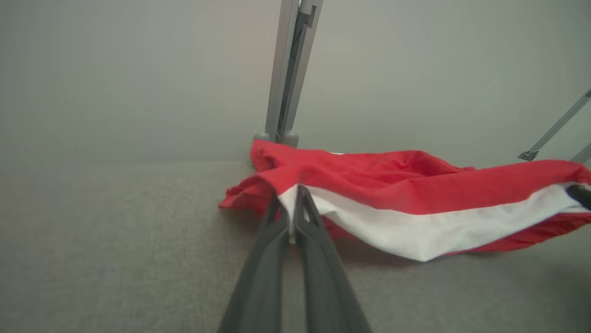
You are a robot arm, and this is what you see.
### the camera and the spot at [496, 60] more than 0.2 meters apart?
Yes

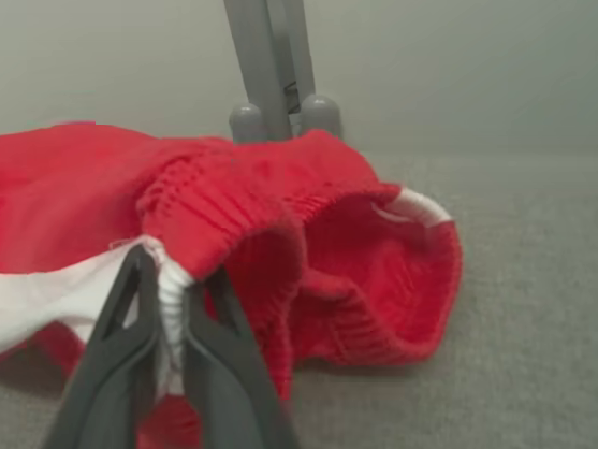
### the camera and the spot at [568, 64] more than 0.22 meters apart?
Yes

